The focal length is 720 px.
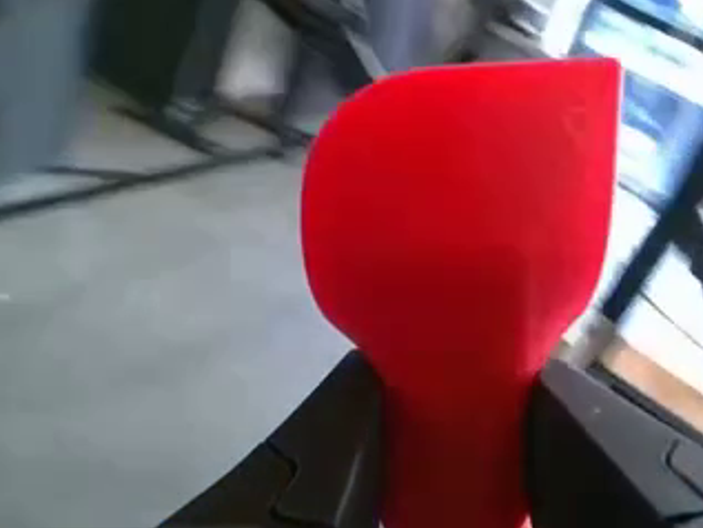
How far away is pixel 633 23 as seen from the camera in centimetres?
321.7

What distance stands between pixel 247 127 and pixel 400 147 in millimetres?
2965

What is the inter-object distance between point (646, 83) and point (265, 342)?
236.0 centimetres

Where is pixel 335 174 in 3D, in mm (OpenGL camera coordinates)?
(-2, 11, -84)

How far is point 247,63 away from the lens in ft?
9.837

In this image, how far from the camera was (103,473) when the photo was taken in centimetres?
141.3

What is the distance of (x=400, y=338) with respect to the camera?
8.7 cm

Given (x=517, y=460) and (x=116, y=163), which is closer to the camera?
(x=517, y=460)

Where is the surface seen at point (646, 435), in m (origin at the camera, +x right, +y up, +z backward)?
(0.031, -0.018, -0.074)

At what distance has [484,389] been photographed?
3.44 inches

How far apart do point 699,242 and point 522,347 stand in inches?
23.38

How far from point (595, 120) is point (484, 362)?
0.102ft

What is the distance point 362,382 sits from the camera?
0.299 feet

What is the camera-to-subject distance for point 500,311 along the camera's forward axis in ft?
0.276

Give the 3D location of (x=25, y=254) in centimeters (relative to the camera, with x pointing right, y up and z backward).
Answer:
(-82.8, 2.6, -186.5)

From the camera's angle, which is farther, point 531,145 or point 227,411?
point 227,411

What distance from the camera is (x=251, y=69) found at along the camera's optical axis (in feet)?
10.025

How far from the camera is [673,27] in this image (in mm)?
3139

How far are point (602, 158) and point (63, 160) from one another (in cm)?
241.0

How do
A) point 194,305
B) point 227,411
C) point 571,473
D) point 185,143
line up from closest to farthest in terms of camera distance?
1. point 571,473
2. point 227,411
3. point 194,305
4. point 185,143

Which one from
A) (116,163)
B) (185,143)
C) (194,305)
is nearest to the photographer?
(194,305)

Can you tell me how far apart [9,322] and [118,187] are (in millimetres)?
714

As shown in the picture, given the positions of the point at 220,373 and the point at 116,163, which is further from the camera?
the point at 116,163
